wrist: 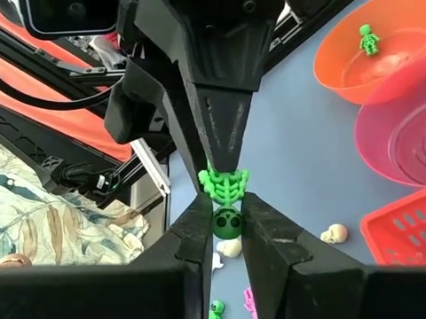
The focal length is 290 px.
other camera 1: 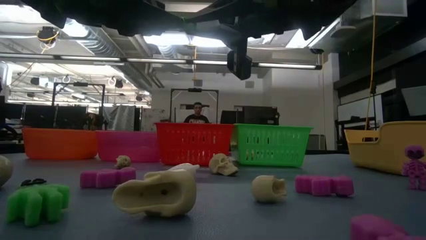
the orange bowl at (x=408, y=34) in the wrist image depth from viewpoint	315 millimetres
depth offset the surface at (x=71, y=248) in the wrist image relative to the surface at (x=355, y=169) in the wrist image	1552 millimetres
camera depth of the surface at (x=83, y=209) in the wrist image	1986 millimetres
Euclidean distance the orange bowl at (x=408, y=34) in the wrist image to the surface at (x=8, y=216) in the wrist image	2041 millimetres
